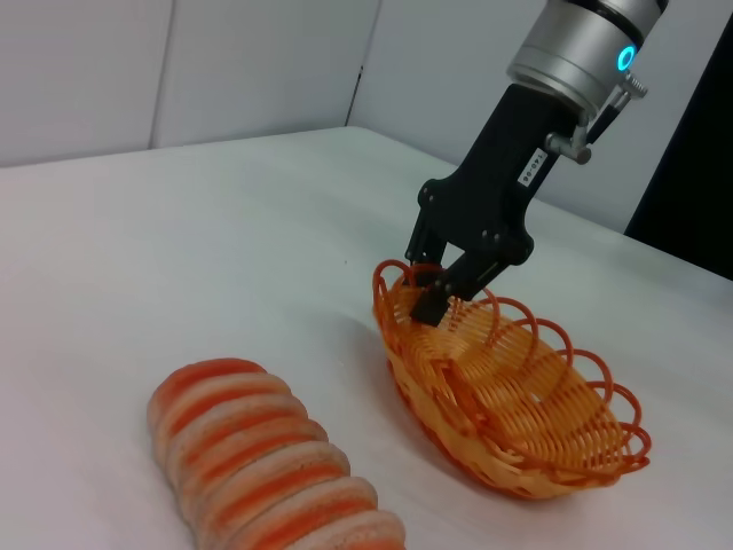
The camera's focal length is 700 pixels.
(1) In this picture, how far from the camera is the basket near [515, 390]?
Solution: 39.1 centimeters.
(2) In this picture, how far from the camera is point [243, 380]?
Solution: 27.5 centimeters.
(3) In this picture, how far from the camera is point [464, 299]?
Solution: 38.7 centimeters.
